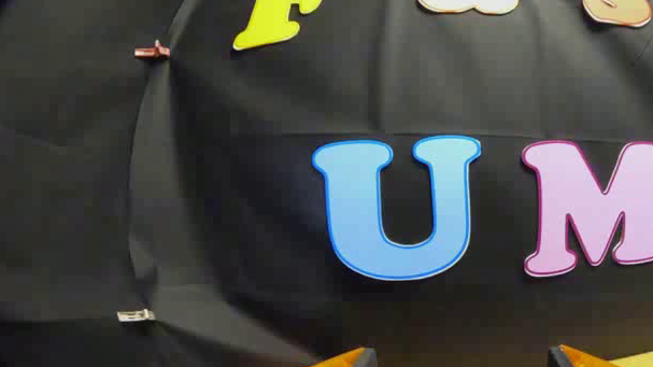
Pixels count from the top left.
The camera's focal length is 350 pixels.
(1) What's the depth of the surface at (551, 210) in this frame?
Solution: around 57.2 centimeters
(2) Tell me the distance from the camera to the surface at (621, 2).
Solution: around 52.4 centimeters
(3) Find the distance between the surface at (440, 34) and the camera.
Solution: around 68.5 centimeters
